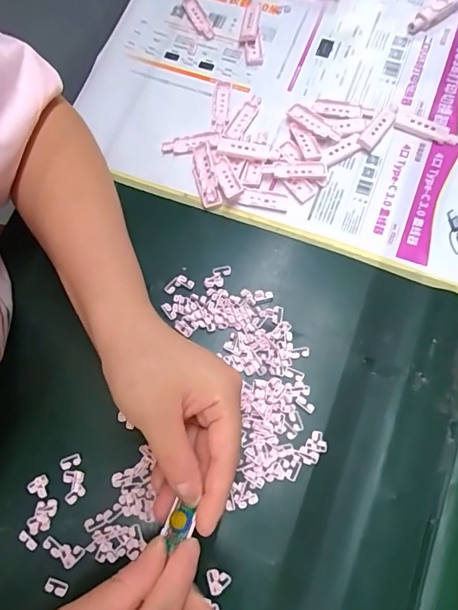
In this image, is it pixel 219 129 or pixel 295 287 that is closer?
pixel 295 287

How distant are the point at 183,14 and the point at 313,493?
468 millimetres

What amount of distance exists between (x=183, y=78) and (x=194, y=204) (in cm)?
13.9

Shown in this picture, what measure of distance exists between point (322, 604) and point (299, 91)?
0.424m

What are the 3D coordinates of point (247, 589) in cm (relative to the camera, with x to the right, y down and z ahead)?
(1.3, 19.5, 29.3)

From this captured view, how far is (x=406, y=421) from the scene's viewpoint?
0.330 metres

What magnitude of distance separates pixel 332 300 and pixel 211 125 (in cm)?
19.7

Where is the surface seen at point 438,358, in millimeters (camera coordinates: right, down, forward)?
(160, 41, 344)

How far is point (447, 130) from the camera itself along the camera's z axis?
15.88 inches

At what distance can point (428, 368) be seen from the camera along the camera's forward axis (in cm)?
34.2

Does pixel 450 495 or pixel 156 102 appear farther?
pixel 156 102

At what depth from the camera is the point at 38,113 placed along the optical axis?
0.306 meters

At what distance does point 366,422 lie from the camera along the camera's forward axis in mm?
329

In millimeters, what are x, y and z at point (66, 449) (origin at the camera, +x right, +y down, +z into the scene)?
(-123, 110, 322)

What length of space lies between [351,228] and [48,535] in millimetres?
337

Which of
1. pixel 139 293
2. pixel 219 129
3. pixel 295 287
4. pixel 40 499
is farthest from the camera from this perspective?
pixel 219 129

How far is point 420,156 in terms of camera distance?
1.318ft

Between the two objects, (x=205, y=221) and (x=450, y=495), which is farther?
(x=205, y=221)

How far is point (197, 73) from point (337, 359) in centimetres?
30.7

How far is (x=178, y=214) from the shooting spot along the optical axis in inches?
15.35

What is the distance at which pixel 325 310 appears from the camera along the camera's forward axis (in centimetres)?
35.8

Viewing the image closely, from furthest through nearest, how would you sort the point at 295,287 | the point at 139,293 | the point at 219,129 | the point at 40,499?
the point at 219,129
the point at 295,287
the point at 40,499
the point at 139,293

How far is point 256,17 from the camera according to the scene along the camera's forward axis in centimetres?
45.2
